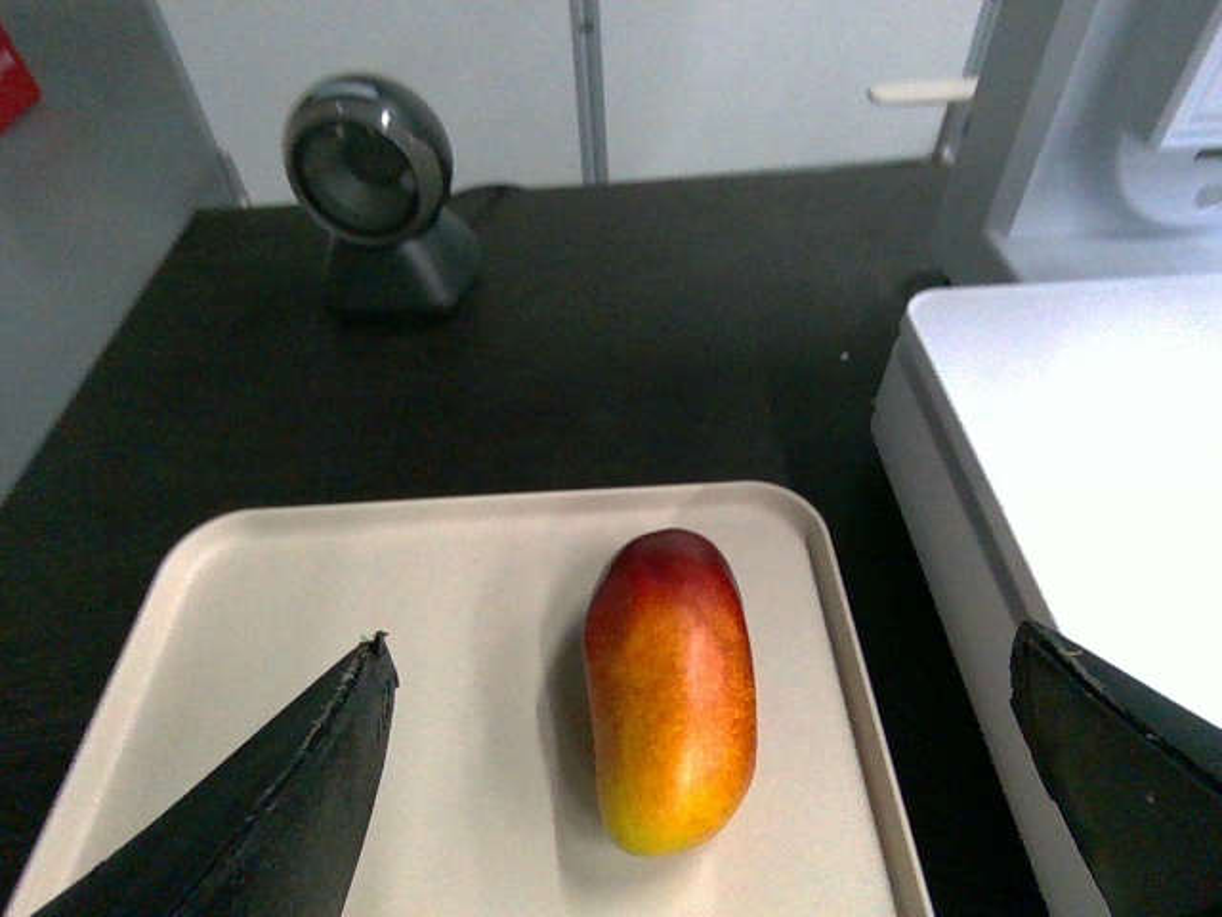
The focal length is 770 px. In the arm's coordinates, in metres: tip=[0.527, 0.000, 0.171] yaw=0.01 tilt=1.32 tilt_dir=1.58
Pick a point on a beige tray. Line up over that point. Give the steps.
Beige tray: at (476, 554)
Spot straight below the gripper: below the image
Error right in the image ≈ -0.082 m
Error up in the image ≈ 0.171 m
Image right, in the arm's axes = (cos(yaw), sin(yaw)) = (cos(0.01), sin(0.01)) = (1.000, 0.010)
Image up, in the arm's axes = (-sin(yaw), cos(yaw)) = (-0.010, 1.000)
Move = error right × image right + error up × image up = -0.082 × (1.000, 0.010) + 0.171 × (-0.010, 1.000) = (-0.084, 0.170) m
New position = tip + move = (0.527, 0.000) + (-0.084, 0.170) = (0.443, 0.170) m
Length of the move = √((-0.084)² + 0.170²) = 0.190 m
Lined up before the move (within 0.02 m)? 0.190 ≥ 0.02, so no
